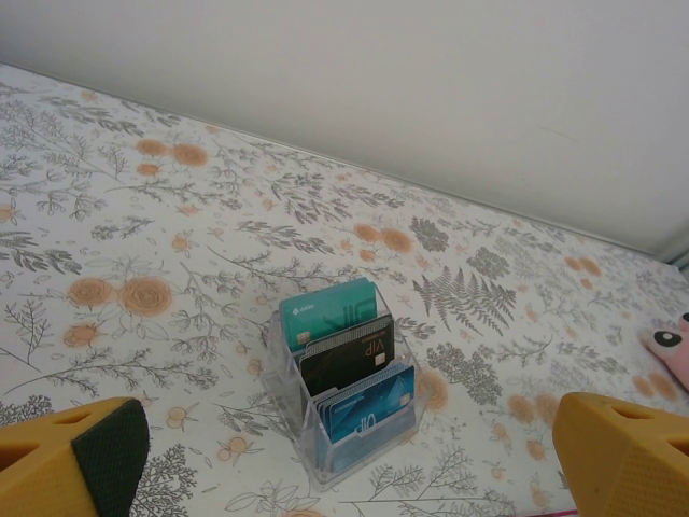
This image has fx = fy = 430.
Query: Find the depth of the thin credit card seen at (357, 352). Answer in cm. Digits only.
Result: 32.6
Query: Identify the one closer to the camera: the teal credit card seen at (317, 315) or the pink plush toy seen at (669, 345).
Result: teal credit card
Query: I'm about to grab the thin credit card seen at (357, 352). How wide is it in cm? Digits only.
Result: 4.1
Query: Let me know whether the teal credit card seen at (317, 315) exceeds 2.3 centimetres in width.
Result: yes
